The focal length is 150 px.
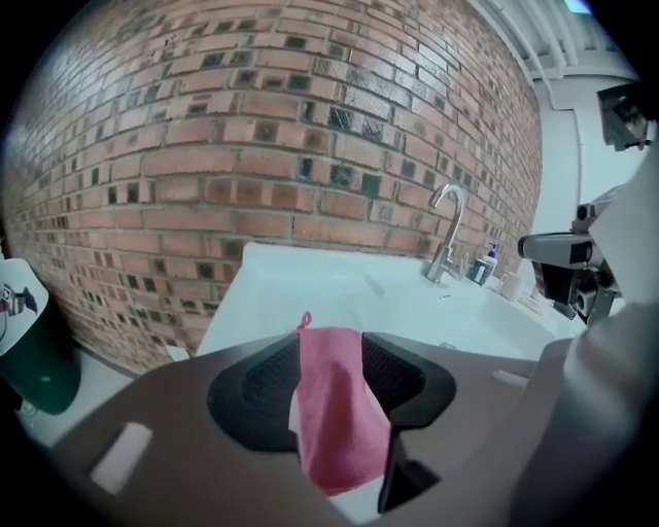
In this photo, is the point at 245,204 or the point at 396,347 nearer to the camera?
the point at 396,347

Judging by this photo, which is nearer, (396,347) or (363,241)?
(396,347)

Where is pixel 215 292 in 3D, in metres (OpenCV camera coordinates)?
(-0.298, 0.084, 0.346)

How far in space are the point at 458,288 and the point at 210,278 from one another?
0.710 metres

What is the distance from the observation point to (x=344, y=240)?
375 mm

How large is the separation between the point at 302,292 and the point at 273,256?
105 millimetres

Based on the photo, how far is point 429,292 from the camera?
0.362 metres

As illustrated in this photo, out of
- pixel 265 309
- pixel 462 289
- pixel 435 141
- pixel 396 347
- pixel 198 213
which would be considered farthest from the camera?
pixel 462 289

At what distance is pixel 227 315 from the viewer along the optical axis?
193 mm

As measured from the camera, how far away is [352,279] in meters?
0.355

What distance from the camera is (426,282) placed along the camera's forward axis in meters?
0.402

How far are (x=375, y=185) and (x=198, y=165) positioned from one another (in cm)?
38.9

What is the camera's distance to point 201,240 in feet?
0.950

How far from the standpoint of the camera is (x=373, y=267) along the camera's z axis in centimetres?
39.6

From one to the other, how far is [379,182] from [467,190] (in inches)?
14.51

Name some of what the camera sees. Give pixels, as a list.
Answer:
- pink cloth (335, 412)

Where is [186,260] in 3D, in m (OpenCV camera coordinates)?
(-0.346, 0.001, 0.296)

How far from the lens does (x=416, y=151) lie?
32.1 cm
